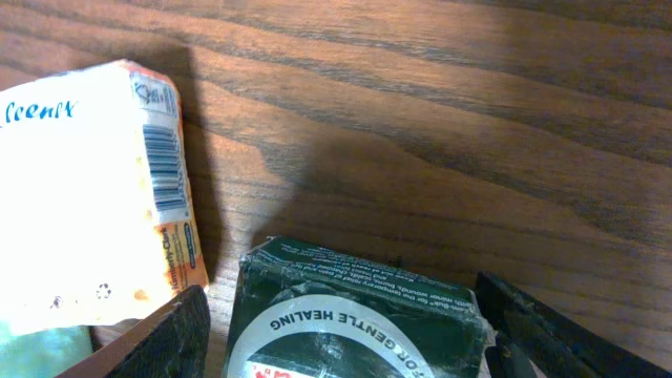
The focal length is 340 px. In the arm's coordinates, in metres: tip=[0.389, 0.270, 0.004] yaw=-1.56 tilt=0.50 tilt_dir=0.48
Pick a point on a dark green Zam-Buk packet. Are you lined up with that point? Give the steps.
Dark green Zam-Buk packet: pixel (341, 316)
Where the gripper would land: (332, 312)
Gap right in the image ≈ 0.006 m
Gap up in the image ≈ 0.005 m
Image right, in the arm's axes = (cos(yaw), sin(yaw)) = (cos(-1.56), sin(-1.56)) = (0.011, -1.000)
Image up, in the arm's axes = (-sin(yaw), cos(yaw)) = (1.000, 0.011)
Move = gap right × image right + gap up × image up = 0.006 × (0.011, -1.000) + 0.005 × (1.000, 0.011) = (0.005, -0.006) m
Goal = tip + move = (0.389, 0.270) + (0.005, -0.006) = (0.394, 0.264) m
Distance to move = √(0.005² + (-0.006)²) = 0.008 m
Lined up (within 0.02 m)? 0.008 < 0.02, so yes
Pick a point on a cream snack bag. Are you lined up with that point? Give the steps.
Cream snack bag: pixel (101, 256)
Where the gripper would land: (332, 312)
Gap right in the image ≈ -0.059 m
Gap up in the image ≈ 0.016 m
Image right, in the arm's axes = (cos(yaw), sin(yaw)) = (cos(-1.56), sin(-1.56)) = (0.011, -1.000)
Image up, in the arm's axes = (-sin(yaw), cos(yaw)) = (1.000, 0.011)
Move = gap right × image right + gap up × image up = -0.059 × (0.011, -1.000) + 0.016 × (1.000, 0.011) = (0.015, 0.059) m
Goal = tip + move = (0.389, 0.270) + (0.015, 0.059) = (0.404, 0.329) m
Distance to move = √(0.015² + 0.059²) = 0.061 m
Lined up (within 0.02 m)? 0.061 ≥ 0.02, so no
